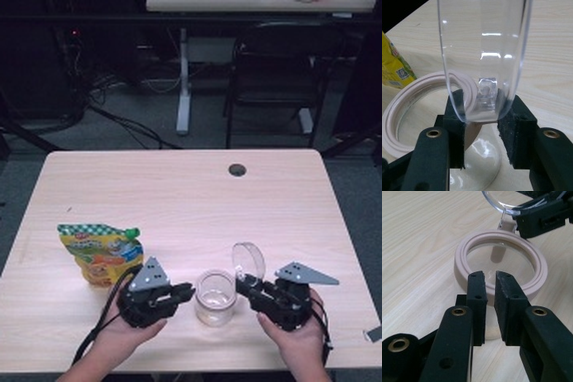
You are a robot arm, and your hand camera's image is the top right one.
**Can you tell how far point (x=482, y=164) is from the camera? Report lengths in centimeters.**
Somewhere near 18.7 cm.

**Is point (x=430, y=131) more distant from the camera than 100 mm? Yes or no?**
no

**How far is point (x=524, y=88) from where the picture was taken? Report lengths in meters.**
It's roughly 0.240 m from the lens.

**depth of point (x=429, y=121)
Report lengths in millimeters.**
Around 246 mm.

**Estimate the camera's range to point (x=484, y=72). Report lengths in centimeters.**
The depth is 7.2 cm.

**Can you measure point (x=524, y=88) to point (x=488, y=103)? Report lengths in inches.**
roughly 6.8 in

